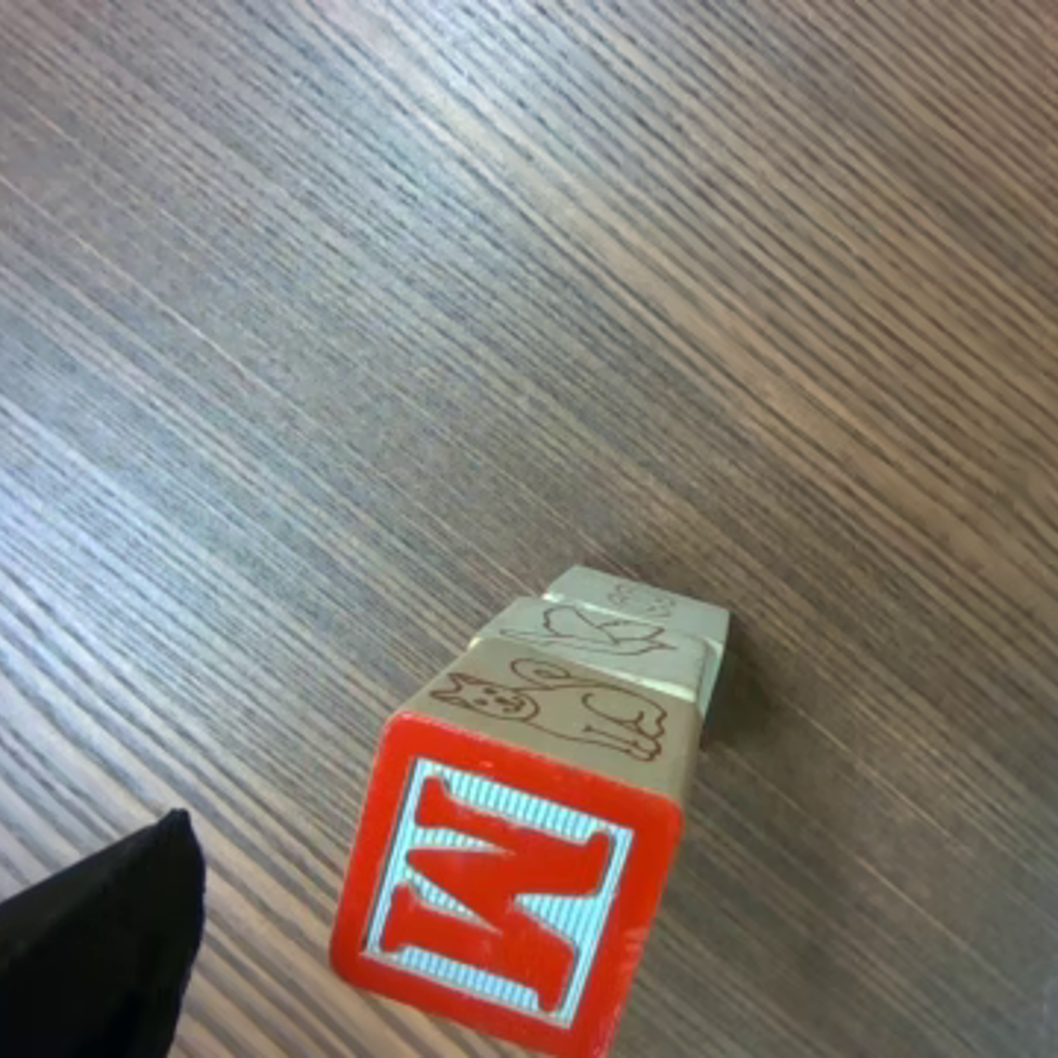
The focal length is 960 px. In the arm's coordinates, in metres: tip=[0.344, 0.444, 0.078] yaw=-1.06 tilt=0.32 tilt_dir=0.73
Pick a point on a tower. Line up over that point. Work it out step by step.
Tower: pixel (536, 794)
Going straight down, the gripper lands at: (656, 876)
Offset right in the picture ≈ -0.011 m
Offset up in the picture ≈ 0.011 m
Picture right, in the arm's axes = (cos(yaw), sin(yaw)) = (cos(-1.06), sin(-1.06)) = (0.489, -0.872)
Picture up, in the arm's axes = (-sin(yaw), cos(yaw)) = (0.872, 0.489)
Move = offset right * picture right + offset up * picture up = -0.011 * (0.489, -0.872) + 0.011 * (0.872, 0.489) = (0.004, 0.015) m
Goal = tip + move = (0.344, 0.444) + (0.004, 0.015) = (0.348, 0.459) m
Distance to move = sqrt(0.004^2 + 0.015^2) = 0.016 m
Lined up before moving (within 0.02 m)? 0.016 < 0.02, so yes
